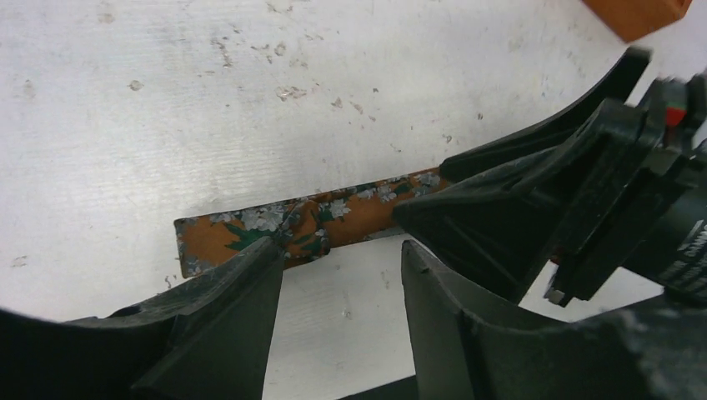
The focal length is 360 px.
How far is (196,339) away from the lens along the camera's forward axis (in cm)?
7.0

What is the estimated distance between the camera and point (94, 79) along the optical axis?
229 millimetres

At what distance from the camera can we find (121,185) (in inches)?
9.07

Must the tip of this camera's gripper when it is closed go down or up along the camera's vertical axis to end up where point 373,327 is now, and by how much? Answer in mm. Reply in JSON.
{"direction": "down", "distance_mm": 75}

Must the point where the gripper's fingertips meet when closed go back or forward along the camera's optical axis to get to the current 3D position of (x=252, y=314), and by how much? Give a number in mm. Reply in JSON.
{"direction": "back", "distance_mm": 44}

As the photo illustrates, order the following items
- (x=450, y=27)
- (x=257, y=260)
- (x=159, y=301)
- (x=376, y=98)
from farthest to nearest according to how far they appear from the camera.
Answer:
(x=450, y=27)
(x=376, y=98)
(x=257, y=260)
(x=159, y=301)

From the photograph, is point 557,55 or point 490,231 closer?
point 490,231

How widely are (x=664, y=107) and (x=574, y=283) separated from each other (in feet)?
0.256

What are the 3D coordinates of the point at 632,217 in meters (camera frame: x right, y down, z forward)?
(0.101, 0.005, 0.129)

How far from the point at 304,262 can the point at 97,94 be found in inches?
6.76

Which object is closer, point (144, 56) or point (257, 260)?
point (257, 260)

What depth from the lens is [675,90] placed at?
0.422ft

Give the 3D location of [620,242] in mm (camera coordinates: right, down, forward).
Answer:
(102, 15, 136)

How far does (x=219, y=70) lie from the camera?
250 millimetres

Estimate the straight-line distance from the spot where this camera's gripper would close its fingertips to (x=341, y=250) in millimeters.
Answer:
120

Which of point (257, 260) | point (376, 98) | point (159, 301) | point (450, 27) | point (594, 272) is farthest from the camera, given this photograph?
point (450, 27)

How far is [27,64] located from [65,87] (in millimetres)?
24

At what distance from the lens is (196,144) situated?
0.244 m

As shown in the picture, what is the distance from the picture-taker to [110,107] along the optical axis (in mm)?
230

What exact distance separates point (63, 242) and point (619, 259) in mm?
294

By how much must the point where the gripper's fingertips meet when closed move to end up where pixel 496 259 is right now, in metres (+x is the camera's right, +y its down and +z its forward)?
(0.073, 0.009, 0.018)

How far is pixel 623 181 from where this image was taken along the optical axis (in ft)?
0.374

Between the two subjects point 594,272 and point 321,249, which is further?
point 321,249

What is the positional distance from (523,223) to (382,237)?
13.2 centimetres

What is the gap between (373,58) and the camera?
0.281 metres

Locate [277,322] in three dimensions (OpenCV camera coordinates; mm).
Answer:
(-52, 83, 253)

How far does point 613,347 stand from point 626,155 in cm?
10.3
